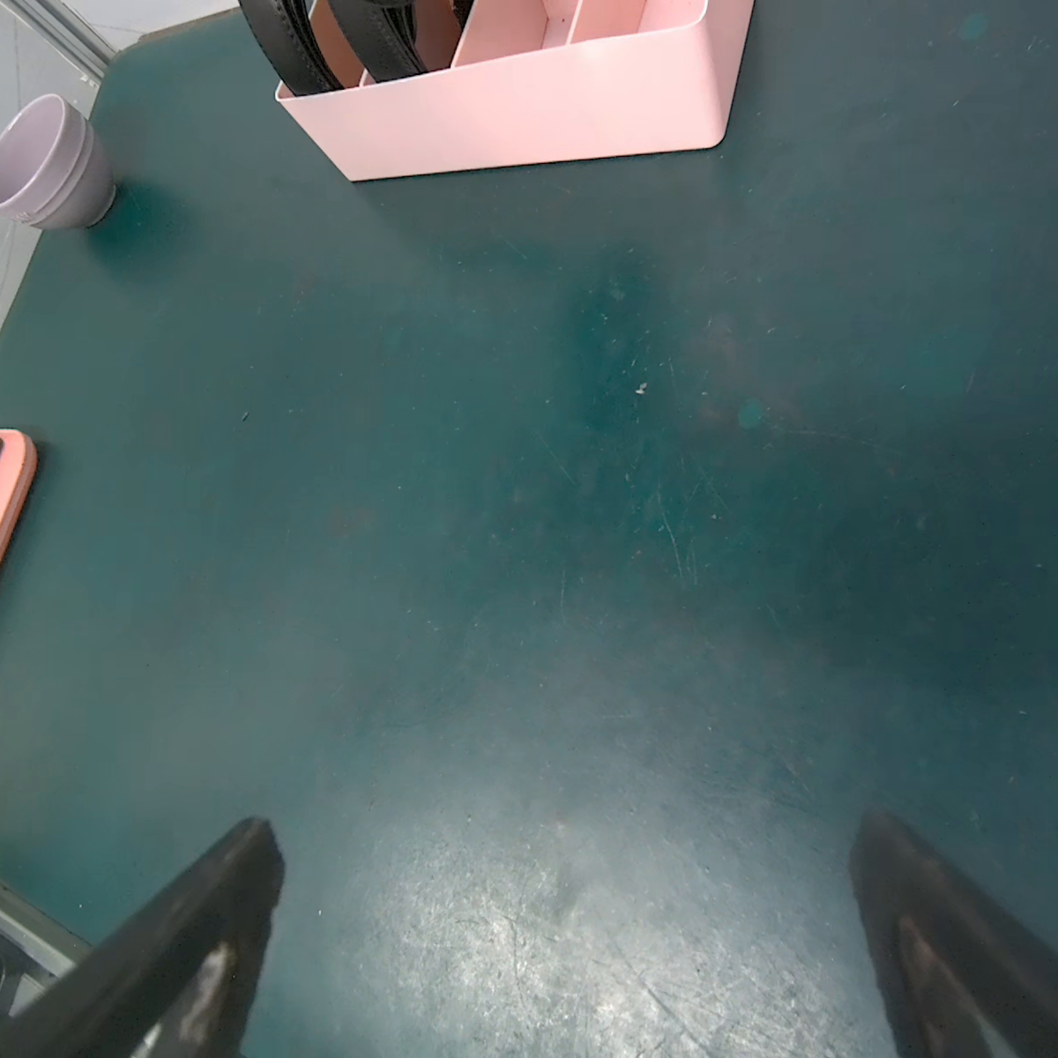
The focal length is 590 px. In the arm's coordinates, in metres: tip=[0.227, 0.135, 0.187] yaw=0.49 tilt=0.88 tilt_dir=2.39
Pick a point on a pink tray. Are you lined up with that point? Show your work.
Pink tray: pixel (571, 78)
Spot straight below the gripper: (707, 795)
Gap right in the image ≈ -0.038 m
Gap up in the image ≈ 0.351 m
Image right, in the arm's axes = (cos(yaw), sin(yaw)) = (cos(0.49), sin(0.49)) = (0.882, 0.471)
Image up, in the arm's axes = (-sin(yaw), cos(yaw)) = (-0.471, 0.882)
Move = gap right × image right + gap up × image up = -0.038 × (0.882, 0.471) + 0.351 × (-0.471, 0.882) = (-0.199, 0.292) m
Goal = tip + move = (0.227, 0.135) + (-0.199, 0.292) = (0.028, 0.427) m
Length of the move = √((-0.199)² + 0.292²) = 0.353 m
Lined up (within 0.02 m)? 0.353 ≥ 0.02, so no
